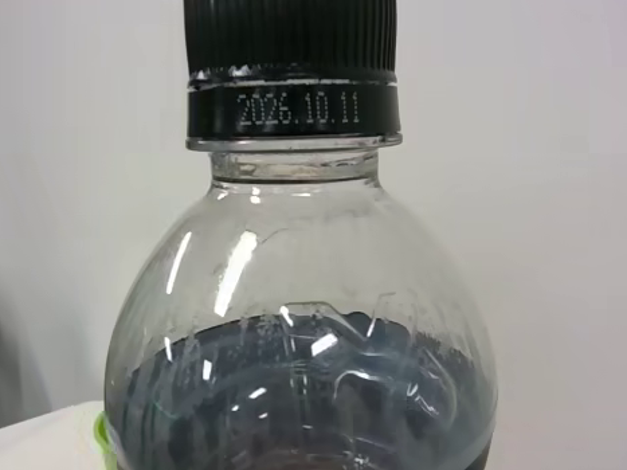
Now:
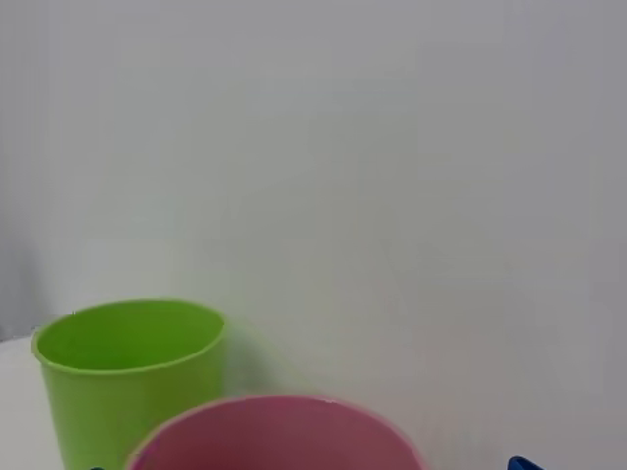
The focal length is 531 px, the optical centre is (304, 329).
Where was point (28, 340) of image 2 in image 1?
[76, 404]
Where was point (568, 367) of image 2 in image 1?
[598, 444]
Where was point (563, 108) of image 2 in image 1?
[574, 210]
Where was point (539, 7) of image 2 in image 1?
[544, 123]
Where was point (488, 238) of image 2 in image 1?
[513, 323]
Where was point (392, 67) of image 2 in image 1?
[414, 169]
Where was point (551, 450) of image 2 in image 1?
out of view
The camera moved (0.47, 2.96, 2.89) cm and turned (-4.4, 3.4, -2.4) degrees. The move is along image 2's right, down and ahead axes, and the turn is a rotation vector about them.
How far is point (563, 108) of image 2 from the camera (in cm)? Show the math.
Match in image 1: (574, 210)
Lens distortion: small
Corrected for the turn = (574, 210) rotated by (4.4, -3.4, 2.4) degrees = (546, 181)
Shift in y = 181 − 108 = 73 px
Pixels from centre = 181 − 329 = -148 px
Depth = (focal length × move down − pixels from centre × move ahead) ÷ shift = (531 × 2.96 − (-148) × 2.89) ÷ 73 = (1571.76 − (-427.72)) ÷ 73 = 1999.48 ÷ 73 = 27.4 cm
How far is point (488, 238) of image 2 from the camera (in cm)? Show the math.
Match in image 1: (513, 323)
Lens distortion: small
Corrected for the turn = (513, 323) rotated by (4.4, -3.4, 2.4) degrees = (479, 291)
Shift in y = 291 − 238 = 53 px
Pixels from centre = 291 − 329 = -38 px
Depth = (focal length × move down − pixels from centre × move ahead) ÷ shift = (531 × 2.96 − (-38) × 2.89) ÷ 53 = (1571.76 − (-109.82)) ÷ 53 = 1681.58 ÷ 53 = 31.7 cm
